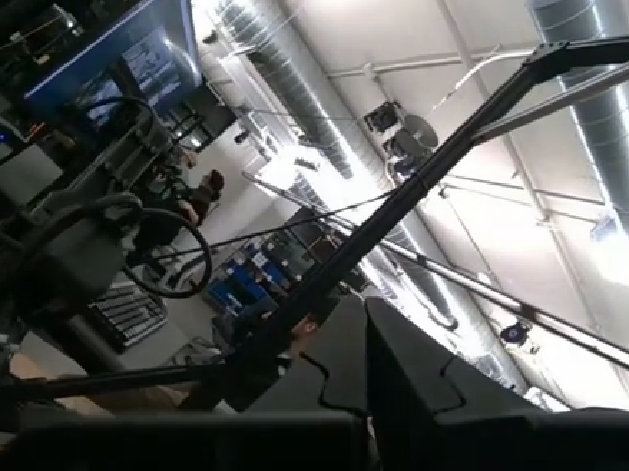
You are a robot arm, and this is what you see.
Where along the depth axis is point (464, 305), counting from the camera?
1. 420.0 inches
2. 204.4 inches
2.
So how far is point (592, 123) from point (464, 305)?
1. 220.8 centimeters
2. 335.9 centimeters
2.
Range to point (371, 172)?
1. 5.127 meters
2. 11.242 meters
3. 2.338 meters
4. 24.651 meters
1.
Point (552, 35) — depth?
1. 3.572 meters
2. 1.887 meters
2.
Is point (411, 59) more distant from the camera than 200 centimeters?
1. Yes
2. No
1.
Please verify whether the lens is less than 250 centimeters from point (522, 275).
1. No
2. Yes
1.
